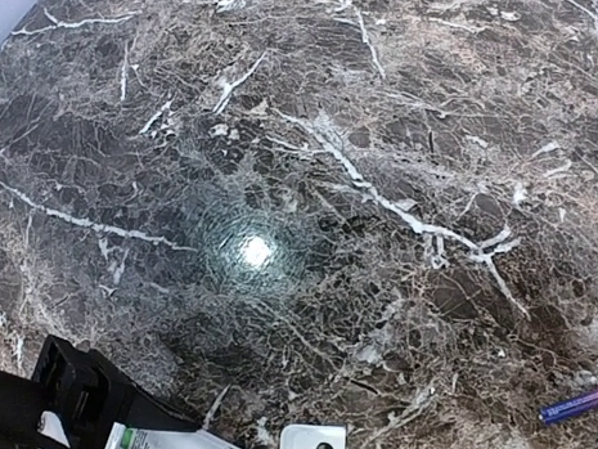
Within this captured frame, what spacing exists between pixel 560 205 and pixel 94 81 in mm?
436

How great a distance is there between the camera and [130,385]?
0.643 ft

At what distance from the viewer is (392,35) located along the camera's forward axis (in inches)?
12.96

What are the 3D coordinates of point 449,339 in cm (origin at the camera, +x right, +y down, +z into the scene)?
(8.7, 6.5, 23.8)

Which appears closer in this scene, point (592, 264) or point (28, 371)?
point (592, 264)

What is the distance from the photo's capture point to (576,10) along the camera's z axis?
0.295 m

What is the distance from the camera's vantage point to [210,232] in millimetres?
305

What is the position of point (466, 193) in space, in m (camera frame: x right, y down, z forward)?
(0.106, -0.020, 0.267)

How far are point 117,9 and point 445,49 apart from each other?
0.380m

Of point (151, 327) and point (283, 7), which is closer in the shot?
point (151, 327)

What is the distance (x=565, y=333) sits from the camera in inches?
8.65

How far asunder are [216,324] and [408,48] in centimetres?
25.0

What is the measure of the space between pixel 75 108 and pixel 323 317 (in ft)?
1.094

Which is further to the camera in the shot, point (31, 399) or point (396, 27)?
point (396, 27)

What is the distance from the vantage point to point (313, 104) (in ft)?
1.057

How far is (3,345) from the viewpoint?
0.322 meters

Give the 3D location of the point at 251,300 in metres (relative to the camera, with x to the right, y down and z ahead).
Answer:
(-0.030, 0.049, 0.279)

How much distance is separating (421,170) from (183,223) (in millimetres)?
171

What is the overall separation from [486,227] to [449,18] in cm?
18.3

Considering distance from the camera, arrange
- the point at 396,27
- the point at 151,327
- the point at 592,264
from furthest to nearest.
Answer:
1. the point at 396,27
2. the point at 151,327
3. the point at 592,264

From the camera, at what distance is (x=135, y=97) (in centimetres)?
38.1

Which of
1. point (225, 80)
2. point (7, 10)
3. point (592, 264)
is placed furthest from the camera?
point (7, 10)

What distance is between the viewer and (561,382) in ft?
0.691
